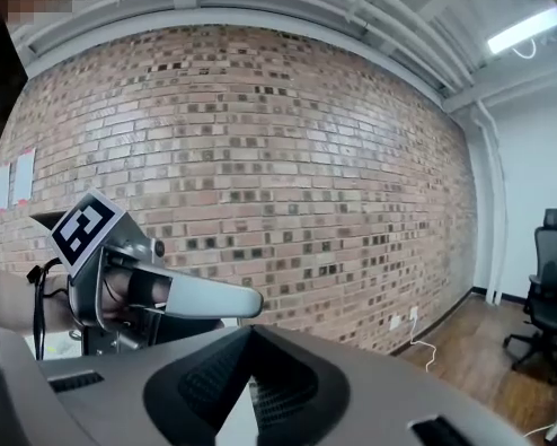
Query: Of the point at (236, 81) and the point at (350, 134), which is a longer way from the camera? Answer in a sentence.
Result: Depth comparison of the point at (236, 81) and the point at (350, 134): the farther is the point at (350, 134).
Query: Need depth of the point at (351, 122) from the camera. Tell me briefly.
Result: The depth of the point at (351, 122) is 88.6cm.
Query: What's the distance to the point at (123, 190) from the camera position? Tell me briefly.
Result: The camera is separated from the point at (123, 190) by 52.1cm.
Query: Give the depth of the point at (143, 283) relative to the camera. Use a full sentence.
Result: The camera's distance to the point at (143, 283) comes out to 9.5cm.
